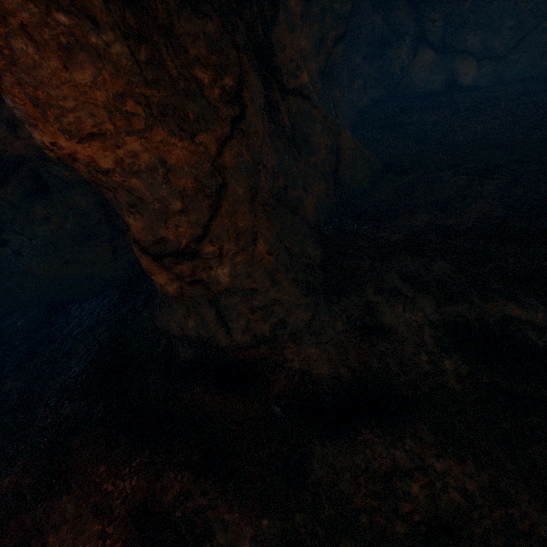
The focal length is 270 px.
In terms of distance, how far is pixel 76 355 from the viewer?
381 centimetres

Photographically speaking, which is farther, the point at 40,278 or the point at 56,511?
the point at 40,278

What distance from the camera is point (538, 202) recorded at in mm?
3400

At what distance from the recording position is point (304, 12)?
15.4 feet

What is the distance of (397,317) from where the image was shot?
265 cm

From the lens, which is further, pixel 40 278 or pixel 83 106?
pixel 40 278

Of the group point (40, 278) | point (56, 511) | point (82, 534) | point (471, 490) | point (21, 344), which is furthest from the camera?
point (40, 278)

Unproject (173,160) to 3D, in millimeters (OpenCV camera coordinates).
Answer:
(-866, -976, 2357)

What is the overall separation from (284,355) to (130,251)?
3517 mm

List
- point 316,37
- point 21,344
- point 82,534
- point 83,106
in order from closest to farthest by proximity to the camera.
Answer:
point 83,106 < point 82,534 < point 21,344 < point 316,37

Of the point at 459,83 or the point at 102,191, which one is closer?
the point at 102,191

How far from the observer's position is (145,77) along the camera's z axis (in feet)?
6.81

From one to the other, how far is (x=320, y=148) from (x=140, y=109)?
3218 mm

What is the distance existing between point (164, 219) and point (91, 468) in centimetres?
241

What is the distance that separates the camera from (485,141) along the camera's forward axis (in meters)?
4.90

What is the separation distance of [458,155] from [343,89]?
400 cm

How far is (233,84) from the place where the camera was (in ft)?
9.03

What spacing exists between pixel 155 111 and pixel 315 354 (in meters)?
2.56

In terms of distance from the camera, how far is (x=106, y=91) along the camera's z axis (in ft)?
6.47

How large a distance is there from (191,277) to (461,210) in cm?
367

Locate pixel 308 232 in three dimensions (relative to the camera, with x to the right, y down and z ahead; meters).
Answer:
(0.44, -0.51, 3.45)

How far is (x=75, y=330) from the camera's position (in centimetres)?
439

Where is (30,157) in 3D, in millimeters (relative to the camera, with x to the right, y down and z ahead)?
(-3567, -1699, 4012)
